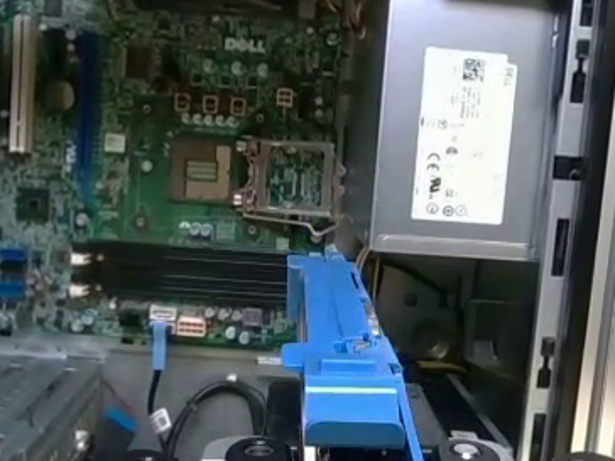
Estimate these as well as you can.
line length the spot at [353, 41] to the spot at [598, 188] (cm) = 20.3
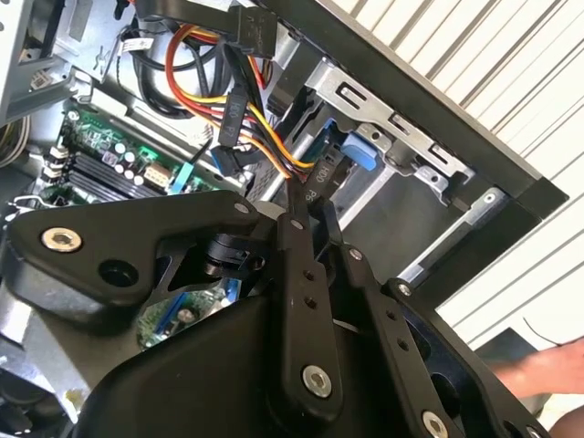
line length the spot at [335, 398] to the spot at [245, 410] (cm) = 1.6
